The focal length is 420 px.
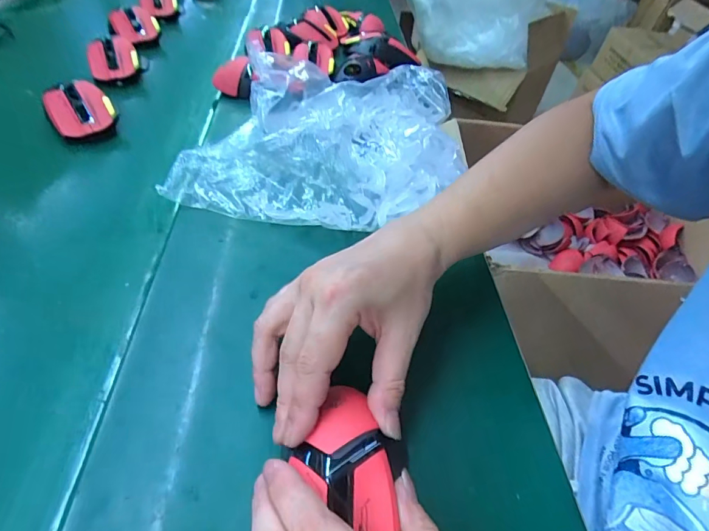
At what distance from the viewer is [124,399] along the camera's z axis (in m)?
0.268

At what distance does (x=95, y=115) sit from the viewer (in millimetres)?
481

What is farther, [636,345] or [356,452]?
[636,345]

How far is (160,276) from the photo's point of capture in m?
0.349

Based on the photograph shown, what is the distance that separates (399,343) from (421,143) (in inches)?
11.96

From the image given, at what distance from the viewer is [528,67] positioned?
1.545 metres

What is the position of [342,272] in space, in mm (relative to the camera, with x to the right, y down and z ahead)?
(-7, 4, 256)

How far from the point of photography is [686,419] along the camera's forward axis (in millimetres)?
268

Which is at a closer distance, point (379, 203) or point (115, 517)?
point (115, 517)

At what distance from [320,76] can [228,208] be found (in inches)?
9.67

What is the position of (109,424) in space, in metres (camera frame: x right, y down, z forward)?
(-0.150, 0.098, 0.256)

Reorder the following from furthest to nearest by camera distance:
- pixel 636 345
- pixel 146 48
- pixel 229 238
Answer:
pixel 146 48, pixel 636 345, pixel 229 238

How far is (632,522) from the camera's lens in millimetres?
272

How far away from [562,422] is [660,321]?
0.251 metres

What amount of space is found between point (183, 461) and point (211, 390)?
0.045 meters

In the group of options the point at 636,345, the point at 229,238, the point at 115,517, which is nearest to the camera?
the point at 115,517

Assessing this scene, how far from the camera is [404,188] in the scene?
1.463 ft

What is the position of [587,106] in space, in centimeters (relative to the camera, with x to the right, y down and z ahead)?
(19.5, -13.4, 35.1)

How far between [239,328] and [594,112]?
330 mm

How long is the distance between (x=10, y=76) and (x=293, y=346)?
30.38 inches

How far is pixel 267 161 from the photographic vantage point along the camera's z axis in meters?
0.456

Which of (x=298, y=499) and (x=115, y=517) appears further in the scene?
(x=115, y=517)

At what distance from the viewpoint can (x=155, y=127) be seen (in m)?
0.527
